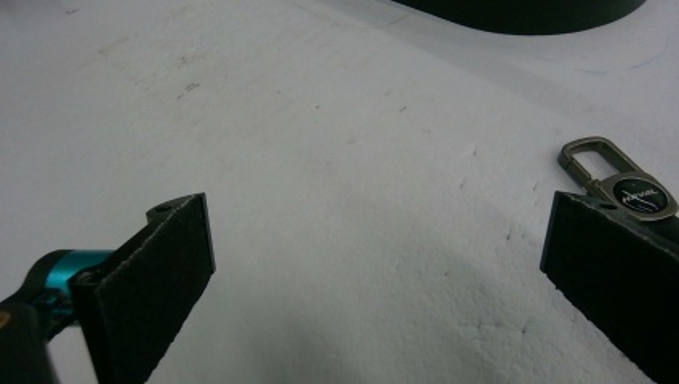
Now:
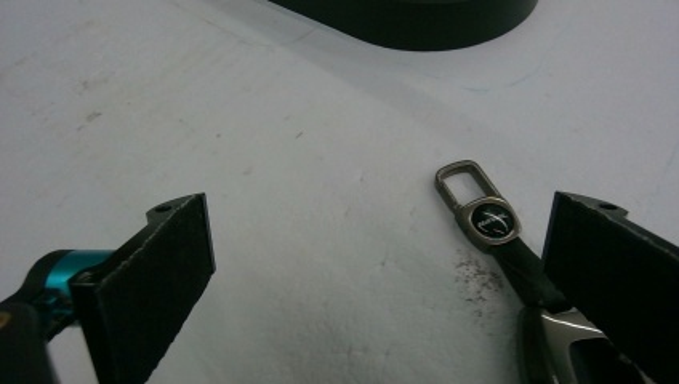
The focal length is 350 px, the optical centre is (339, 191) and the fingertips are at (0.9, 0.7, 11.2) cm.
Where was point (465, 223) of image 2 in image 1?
[605, 197]
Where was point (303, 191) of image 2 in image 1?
[412, 161]
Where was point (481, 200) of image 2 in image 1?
[621, 176]
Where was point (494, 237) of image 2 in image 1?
[644, 213]
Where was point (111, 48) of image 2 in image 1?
[207, 29]
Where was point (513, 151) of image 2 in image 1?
[646, 131]
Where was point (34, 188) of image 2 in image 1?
[138, 148]
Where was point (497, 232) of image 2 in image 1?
[647, 209]
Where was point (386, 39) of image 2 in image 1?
[487, 23]
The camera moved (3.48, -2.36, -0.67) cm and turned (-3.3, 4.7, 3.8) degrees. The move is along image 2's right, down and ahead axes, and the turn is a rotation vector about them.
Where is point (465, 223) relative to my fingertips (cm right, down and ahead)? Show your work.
Match in image 1: (605, 197)
Lens distortion: small
Corrected for the turn = (605, 197) rotated by (3.3, -4.7, -3.8) degrees = (562, 161)
Shift in x = 562 - 465 = 97 px
Pixels from centre = 562 - 339 = 223 px
Depth = (focal length · move right - pixels from centre · move ahead) / shift = (350 · 3.48 - 223 · (-0.67)) / 97 = (1218 - (-149.41)) / 97 = 1367.41 / 97 = 14.1 cm
Right of the camera = (x - centre x) · depth / focal length = (465 - 339) · 14.1 / 350 = 5.1 cm
Down from the camera = (y - centre y) · depth / focal length = (223 - 191) · 14.1 / 350 = 1.3 cm
From the fingertips = (right, down, depth) - fingertips = (5.1, 1.3, 14.1) - (0.9, 0.7, 11.2) = (4.2, 0.6, 2.9) cm
Would the fingertips close on that exact spot? no
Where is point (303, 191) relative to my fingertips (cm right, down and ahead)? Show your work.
Match in image 1: (412, 161)
Lens distortion: small
Corrected for the turn = (412, 161) rotated by (3.3, -4.7, -3.8) degrees = (380, 137)
Shift in x = 380 - 303 = 77 px
Pixels from centre = 380 - 339 = 41 px
Depth = (focal length · move right - pixels from centre · move ahead) / shift = (350 · 3.48 - 41 · (-0.67)) / 77 = (1218 - (-27.47)) / 77 = 1245.47 / 77 = 16.2 cm
Right of the camera = (x - centre x) · depth / focal length = (303 - 339) · 16.2 / 350 = -1.7 cm
Down from the camera = (y - centre y) · depth / focal length = (191 - 191) · 16.2 / 350 = 0.0 cm
From the fingertips = (right, down, depth) - fingertips = (-1.7, 0.0, 16.2) - (0.9, 0.7, 11.2) = (-2.6, -0.7, 5.0) cm
Would the fingertips close on that exact spot? no
